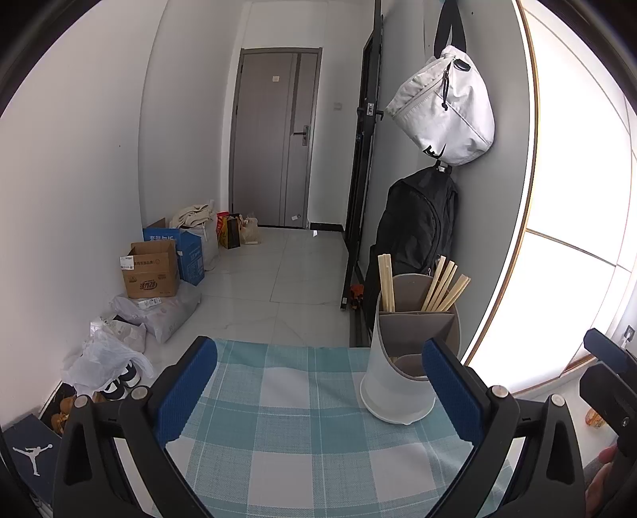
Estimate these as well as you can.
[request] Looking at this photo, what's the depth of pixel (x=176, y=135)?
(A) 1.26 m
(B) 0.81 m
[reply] A
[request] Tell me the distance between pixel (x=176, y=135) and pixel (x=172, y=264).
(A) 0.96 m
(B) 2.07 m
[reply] A
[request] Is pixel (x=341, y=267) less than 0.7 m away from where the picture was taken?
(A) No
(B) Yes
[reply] A
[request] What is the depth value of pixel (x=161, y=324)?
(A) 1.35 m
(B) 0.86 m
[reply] B
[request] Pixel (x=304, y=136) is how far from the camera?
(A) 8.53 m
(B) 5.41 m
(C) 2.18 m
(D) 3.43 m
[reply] C
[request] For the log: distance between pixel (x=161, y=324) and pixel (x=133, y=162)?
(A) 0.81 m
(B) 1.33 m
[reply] A
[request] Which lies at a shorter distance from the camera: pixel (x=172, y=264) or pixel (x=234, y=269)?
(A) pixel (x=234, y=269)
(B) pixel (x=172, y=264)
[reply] B
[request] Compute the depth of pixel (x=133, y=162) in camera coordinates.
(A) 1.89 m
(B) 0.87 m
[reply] B
